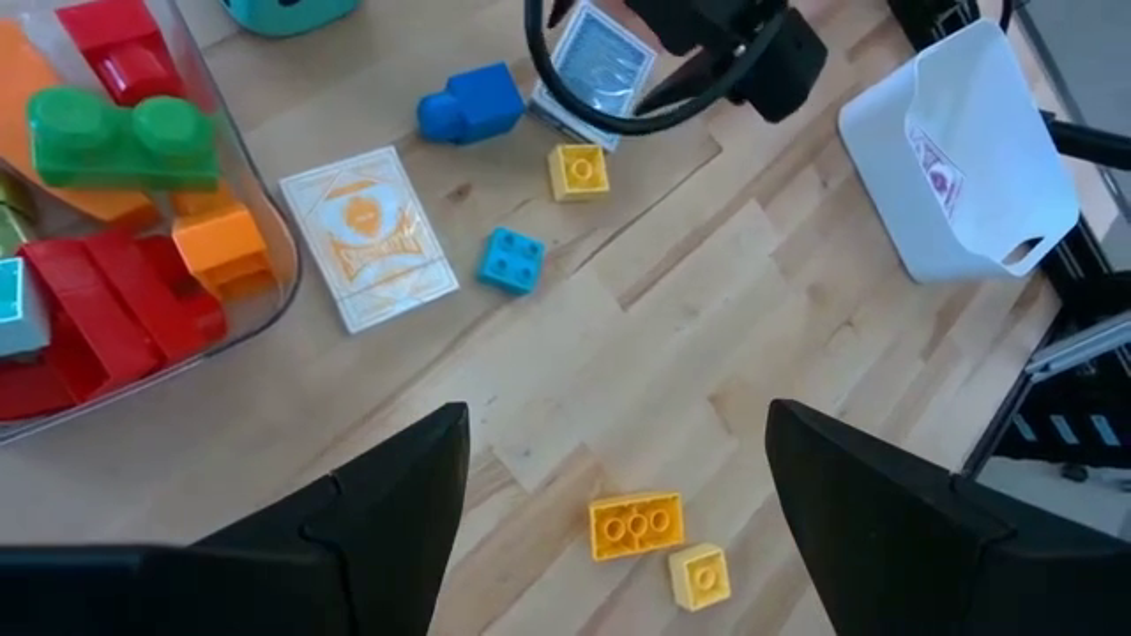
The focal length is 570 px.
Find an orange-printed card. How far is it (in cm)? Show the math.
Location: (368, 239)
Endpoints: (335, 162), (404, 311)
Span in the image = √((404 - 335)² + (311 - 162)²) = 164 px
Real span ≈ 9.0 cm
Distance = focal length × real span / span in the image = 570 × 9.0 / 164 = 31.3 cm
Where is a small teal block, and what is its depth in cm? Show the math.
Location: (515, 260)
Endpoints: (483, 252), (540, 271)
Span in the image = √((540 - 483)² + (271 - 252)²) = 60 px
Real span ≈ 3.6 cm
Distance = focal length × real span / span in the image = 570 × 3.6 / 60 = 34.2 cm
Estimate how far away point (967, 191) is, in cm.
53.2
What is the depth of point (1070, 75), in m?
2.30
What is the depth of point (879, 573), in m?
0.07
